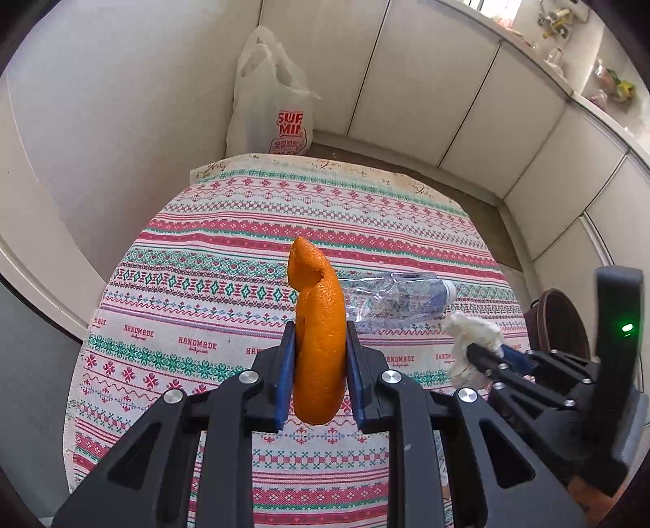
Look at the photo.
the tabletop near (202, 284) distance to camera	26 centimetres.
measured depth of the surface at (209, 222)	31 centimetres.
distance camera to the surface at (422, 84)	63 centimetres.
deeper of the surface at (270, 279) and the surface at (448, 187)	The surface at (448, 187).
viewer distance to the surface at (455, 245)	38 centimetres.
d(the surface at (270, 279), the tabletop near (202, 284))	8 centimetres.
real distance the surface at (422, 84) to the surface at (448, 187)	49 centimetres.
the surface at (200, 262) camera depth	27 centimetres.
